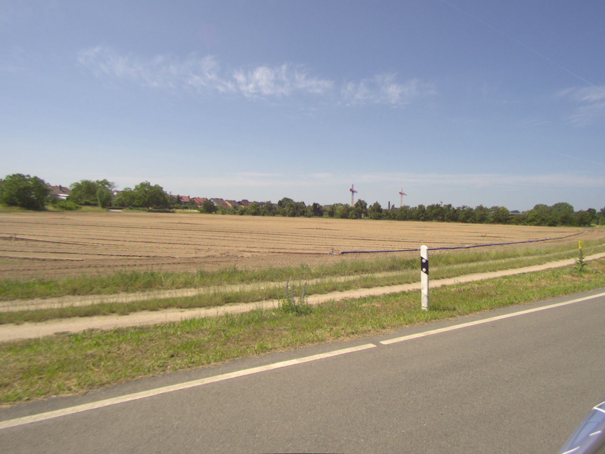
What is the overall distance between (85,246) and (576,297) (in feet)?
63.5

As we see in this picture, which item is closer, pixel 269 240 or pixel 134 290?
pixel 134 290

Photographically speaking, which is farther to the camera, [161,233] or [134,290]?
[161,233]

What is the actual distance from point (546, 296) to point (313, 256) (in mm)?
9492

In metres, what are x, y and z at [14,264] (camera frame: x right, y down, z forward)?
(-8.75, 1.09, 11.47)

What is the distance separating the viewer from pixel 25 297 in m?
7.88

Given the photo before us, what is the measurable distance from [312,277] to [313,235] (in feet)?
65.4

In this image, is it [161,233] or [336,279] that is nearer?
[336,279]

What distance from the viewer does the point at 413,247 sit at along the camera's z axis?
75.3ft

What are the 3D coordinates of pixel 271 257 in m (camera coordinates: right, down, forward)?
(-1.25, 1.19, 15.09)

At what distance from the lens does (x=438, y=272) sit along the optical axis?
1195cm

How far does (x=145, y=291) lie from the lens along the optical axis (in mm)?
8854

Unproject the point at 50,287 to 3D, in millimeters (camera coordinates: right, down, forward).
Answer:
(-5620, 1306, 8417)

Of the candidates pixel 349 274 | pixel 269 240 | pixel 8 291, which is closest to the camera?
pixel 8 291

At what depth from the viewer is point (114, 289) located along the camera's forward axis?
28.4ft

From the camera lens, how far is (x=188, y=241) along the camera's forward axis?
77.0 ft

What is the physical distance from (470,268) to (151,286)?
1039cm

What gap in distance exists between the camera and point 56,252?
1535 centimetres

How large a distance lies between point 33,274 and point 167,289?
364cm

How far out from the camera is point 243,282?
10.3 m

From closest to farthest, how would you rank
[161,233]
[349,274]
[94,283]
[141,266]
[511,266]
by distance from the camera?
[94,283] < [349,274] < [141,266] < [511,266] < [161,233]

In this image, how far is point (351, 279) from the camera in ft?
34.2

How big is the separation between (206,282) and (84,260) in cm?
552
